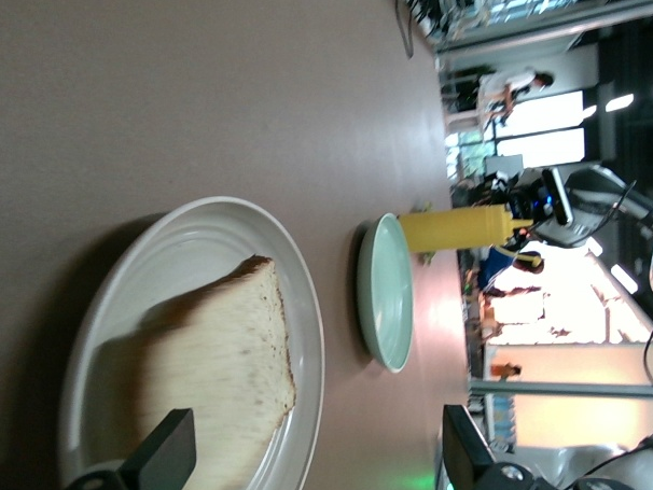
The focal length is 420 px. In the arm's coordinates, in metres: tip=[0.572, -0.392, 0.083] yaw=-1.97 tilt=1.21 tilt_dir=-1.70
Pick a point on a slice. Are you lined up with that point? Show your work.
Slice: pixel (222, 376)
Where the gripper would land if it went straight down: (177, 404)
Offset right in the picture ≈ 0.032 m
Offset up in the picture ≈ 0.009 m
Picture right, in the arm's axes = (cos(yaw), sin(yaw)) = (cos(-1.97), sin(-1.97)) = (-0.389, -0.921)
Picture up, in the arm's axes = (-sin(yaw), cos(yaw)) = (0.921, -0.389)
Move = offset right × picture right + offset up × picture up = 0.032 × (-0.389, -0.921) + 0.009 × (0.921, -0.389) = (-0.004, -0.033) m
New position = tip + move = (0.572, -0.392) + (-0.004, -0.033) = (0.568, -0.425) m
Length of the move = √((-0.004)² + (-0.033)²) = 0.033 m
Lined up (within 0.02 m)? 0.033 ≥ 0.02, so no
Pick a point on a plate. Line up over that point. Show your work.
Plate: pixel (313, 317)
Where the gripper would land if it went straight down: (177, 404)
Offset right in the picture ≈ 0.129 m
Offset up in the picture ≈ 0.041 m
Picture right, in the arm's axes = (cos(yaw), sin(yaw)) = (cos(-1.97), sin(-1.97)) = (-0.389, -0.921)
Picture up, in the arm's axes = (-sin(yaw), cos(yaw)) = (0.921, -0.389)
Move = offset right × picture right + offset up × picture up = 0.129 × (-0.389, -0.921) + 0.041 × (0.921, -0.389) = (-0.012, -0.135) m
New position = tip + move = (0.572, -0.392) + (-0.012, -0.135) = (0.560, -0.527) m
Length of the move = √((-0.012)² + (-0.135)²) = 0.136 m
Already lined up (within 0.02 m)? 0.136 ≥ 0.02, so no
